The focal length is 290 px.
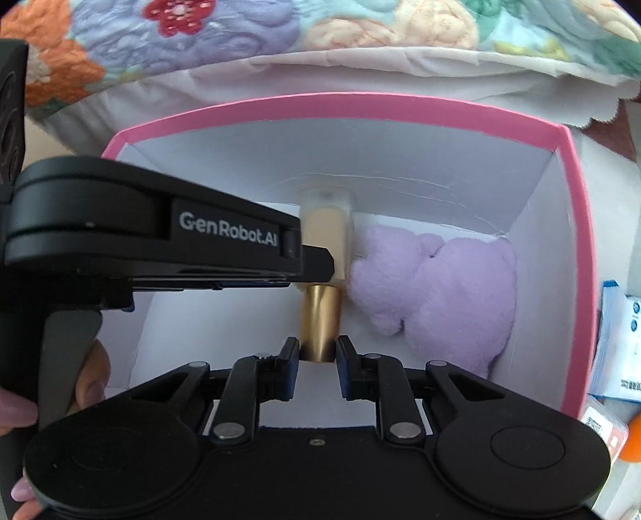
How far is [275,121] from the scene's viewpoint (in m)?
0.138

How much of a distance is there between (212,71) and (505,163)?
193mm

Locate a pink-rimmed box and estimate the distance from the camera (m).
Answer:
[569, 208], 0.079 m

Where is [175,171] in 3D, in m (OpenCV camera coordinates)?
(-0.117, -0.089, 0.217)

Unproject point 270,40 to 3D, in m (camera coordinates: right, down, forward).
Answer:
(-0.029, -0.147, 0.140)

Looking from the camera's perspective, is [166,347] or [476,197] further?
[166,347]

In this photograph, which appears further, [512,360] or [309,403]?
[309,403]

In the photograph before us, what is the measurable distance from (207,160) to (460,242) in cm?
17.6

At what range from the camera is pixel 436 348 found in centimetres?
14.4

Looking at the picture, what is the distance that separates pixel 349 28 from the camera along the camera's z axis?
0.426ft

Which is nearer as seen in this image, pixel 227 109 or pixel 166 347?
pixel 227 109

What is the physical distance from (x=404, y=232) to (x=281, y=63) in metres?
0.139

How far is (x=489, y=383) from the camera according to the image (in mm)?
74

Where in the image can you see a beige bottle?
(325, 240)

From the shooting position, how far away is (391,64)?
150 millimetres

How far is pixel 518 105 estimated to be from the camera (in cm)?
15.7

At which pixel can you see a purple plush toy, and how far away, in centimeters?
(436,288), 14.6 centimeters

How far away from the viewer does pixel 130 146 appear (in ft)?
0.610

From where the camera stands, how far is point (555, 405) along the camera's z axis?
66mm

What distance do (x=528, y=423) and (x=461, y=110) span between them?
0.369 feet
